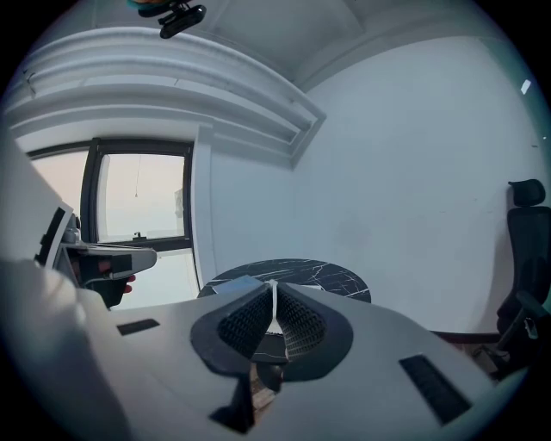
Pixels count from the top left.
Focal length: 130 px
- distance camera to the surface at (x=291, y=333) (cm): 7.7
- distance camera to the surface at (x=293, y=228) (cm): 140.9
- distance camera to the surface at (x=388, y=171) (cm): 70.7
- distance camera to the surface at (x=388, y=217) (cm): 73.1
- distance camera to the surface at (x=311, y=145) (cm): 122.9
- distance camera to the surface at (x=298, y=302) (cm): 7.5
